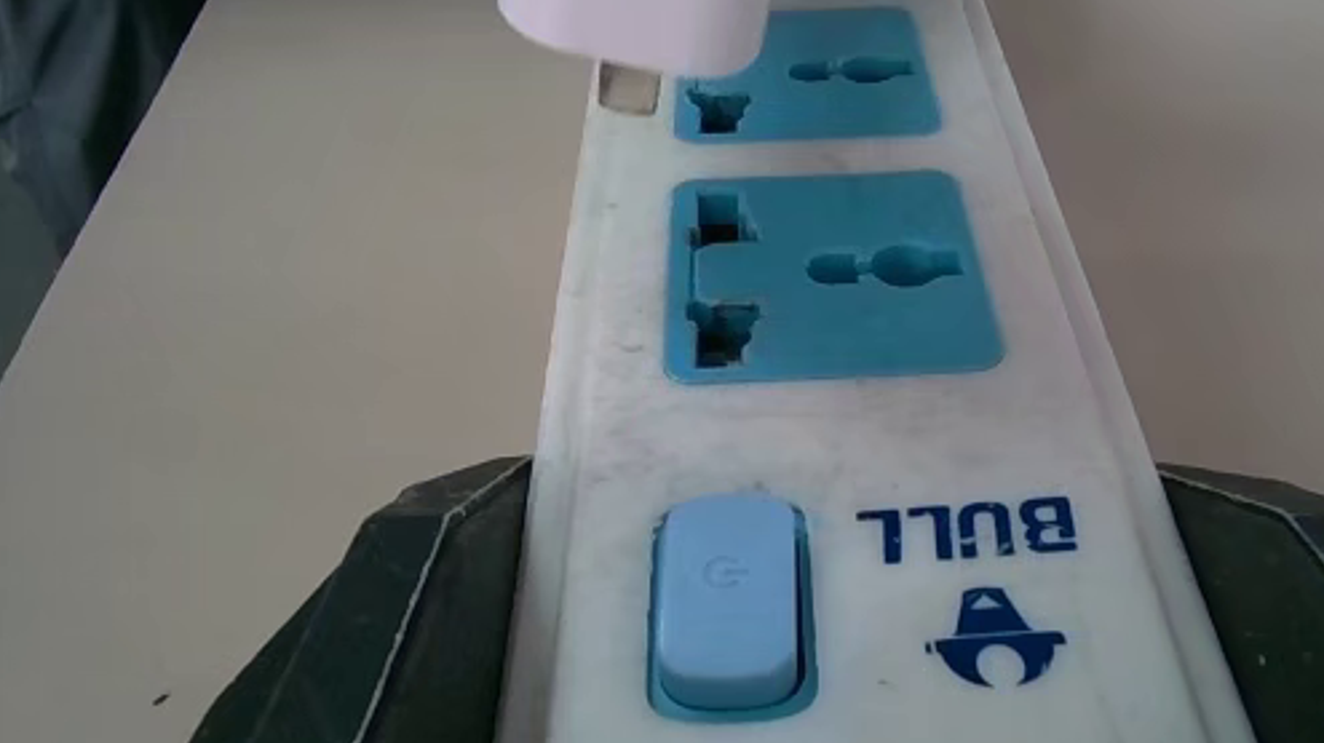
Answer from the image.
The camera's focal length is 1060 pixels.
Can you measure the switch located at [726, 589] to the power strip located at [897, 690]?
Around 1.4 cm

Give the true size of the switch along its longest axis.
Around 1.7 cm

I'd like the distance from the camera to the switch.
Around 7.8 cm

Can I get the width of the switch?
Around 1.1 cm

